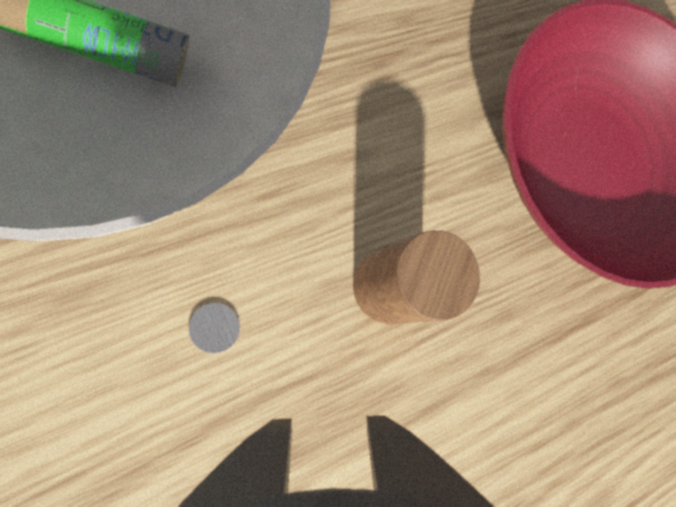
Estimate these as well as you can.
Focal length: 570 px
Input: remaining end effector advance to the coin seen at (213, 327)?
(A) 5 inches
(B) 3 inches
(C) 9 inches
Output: B
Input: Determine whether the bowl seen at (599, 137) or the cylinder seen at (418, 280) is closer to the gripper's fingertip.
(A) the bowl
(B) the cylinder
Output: B
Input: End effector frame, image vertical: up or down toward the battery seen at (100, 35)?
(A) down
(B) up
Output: B
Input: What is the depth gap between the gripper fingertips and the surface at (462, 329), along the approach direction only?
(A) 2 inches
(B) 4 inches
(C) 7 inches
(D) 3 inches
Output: B
